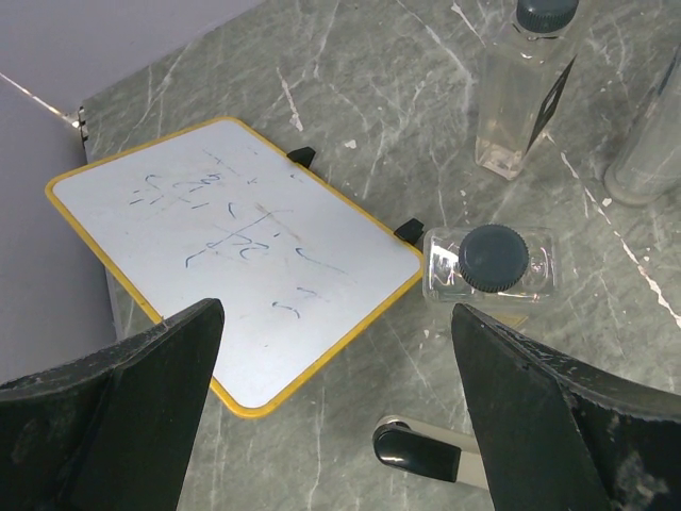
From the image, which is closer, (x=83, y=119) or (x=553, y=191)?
(x=553, y=191)

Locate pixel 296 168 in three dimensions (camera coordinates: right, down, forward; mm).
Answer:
(-45, -94, 437)

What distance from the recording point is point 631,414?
56 mm

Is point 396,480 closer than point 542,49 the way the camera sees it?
No

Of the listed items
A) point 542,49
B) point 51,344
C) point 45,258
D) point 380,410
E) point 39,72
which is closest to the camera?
point 542,49

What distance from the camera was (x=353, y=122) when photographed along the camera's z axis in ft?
1.55

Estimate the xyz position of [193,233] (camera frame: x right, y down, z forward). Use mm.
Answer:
(-127, -21, 360)

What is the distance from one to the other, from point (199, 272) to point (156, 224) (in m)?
0.07

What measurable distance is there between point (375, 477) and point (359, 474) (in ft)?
0.05

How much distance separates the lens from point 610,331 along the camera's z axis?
0.35 m

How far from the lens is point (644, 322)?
347 millimetres

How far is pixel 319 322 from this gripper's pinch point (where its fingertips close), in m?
0.17

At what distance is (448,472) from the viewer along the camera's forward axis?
0.30m

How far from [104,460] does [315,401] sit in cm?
33.3

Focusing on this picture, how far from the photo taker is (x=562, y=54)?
0.28 m

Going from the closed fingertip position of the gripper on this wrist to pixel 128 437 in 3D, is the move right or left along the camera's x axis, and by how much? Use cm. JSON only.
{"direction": "left", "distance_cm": 4.5}

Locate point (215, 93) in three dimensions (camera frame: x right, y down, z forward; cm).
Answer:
(-16.1, -21.5, 53.8)

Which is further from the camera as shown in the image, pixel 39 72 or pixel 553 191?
pixel 39 72

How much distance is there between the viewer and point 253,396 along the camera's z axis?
275mm

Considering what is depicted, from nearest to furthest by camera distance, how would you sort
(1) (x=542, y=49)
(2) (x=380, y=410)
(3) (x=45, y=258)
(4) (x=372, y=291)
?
(1) (x=542, y=49) → (4) (x=372, y=291) → (2) (x=380, y=410) → (3) (x=45, y=258)

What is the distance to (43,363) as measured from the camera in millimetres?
399

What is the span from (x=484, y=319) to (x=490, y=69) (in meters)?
0.24

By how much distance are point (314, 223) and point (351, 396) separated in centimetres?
16.6

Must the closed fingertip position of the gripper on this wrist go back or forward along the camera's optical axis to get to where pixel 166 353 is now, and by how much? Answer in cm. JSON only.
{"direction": "back", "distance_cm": 4.5}

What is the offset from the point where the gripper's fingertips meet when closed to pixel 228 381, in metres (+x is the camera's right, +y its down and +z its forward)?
(-0.076, 0.064, 0.130)

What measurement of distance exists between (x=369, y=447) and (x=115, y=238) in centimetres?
28.4

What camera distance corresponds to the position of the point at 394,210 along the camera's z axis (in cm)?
43.1
